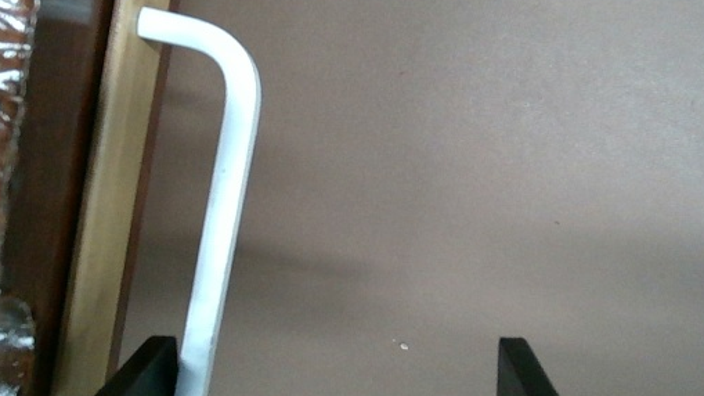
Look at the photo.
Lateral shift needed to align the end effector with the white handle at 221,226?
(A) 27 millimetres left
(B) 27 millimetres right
A
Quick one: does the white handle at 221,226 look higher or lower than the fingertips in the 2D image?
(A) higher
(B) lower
A
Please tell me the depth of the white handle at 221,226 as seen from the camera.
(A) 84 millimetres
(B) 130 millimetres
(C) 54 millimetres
B
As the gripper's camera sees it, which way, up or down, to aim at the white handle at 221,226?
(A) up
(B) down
A
